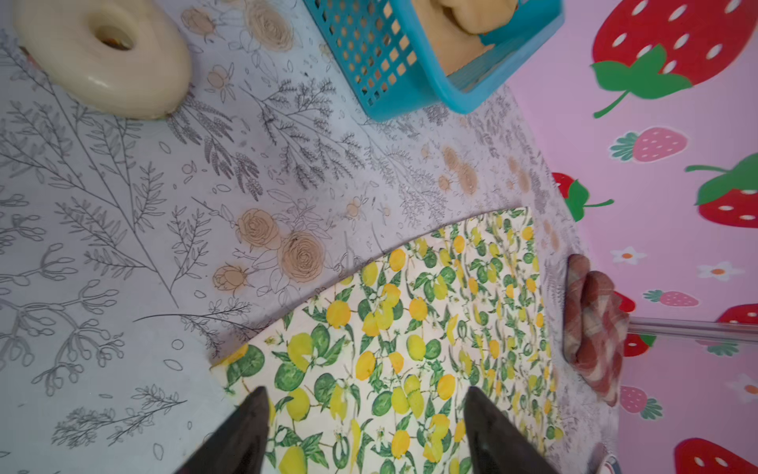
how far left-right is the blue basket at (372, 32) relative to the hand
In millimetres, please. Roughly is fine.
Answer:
right by 6 millimetres
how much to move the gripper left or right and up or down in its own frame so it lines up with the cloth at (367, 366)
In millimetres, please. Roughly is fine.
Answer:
right by 1 millimetre / down by 108 millimetres
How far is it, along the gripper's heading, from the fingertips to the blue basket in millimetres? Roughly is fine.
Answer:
190 millimetres
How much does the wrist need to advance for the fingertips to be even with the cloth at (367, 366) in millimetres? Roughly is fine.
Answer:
108 millimetres
